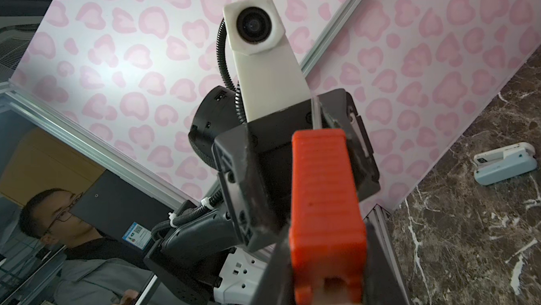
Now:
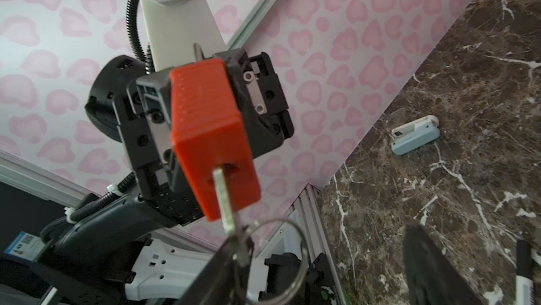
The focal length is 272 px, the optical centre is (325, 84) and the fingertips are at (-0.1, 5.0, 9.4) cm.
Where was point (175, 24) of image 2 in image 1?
[263, 71]
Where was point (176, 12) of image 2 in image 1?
[264, 59]
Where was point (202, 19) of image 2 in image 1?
[286, 64]
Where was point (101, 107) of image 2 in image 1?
[200, 134]
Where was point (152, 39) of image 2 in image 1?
[243, 86]
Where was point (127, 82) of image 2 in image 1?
[222, 115]
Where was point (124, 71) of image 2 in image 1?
[220, 102]
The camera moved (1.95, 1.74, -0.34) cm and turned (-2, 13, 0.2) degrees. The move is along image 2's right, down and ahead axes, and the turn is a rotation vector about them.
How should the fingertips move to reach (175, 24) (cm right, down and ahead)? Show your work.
In image 1: (263, 71)
Lens distortion: small, but non-square pixels can throw off triangulation
Depth ≈ 18.2 cm
Right of the camera ≈ -10.0 cm
Down from the camera ≈ -3.8 cm
From the fingertips = (right, down, depth) - fingertips = (-10.0, -3.8, 18.2) - (-0.1, 5.0, 9.4) = (-9.9, -8.8, 8.8) cm
Between the fingers? no
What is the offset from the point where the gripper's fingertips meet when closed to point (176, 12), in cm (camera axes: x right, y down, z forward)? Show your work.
In image 1: (264, 59)
Lens distortion: small, but non-square pixels can throw off triangulation
Depth ≈ 18.1 cm
Right of the camera ≈ -9.9 cm
Down from the camera ≈ -4.5 cm
From the fingertips = (right, down, depth) - fingertips = (-9.9, -4.5, 18.1) - (-0.1, 5.0, 9.4) = (-9.8, -9.5, 8.7) cm
Between the fingers? no
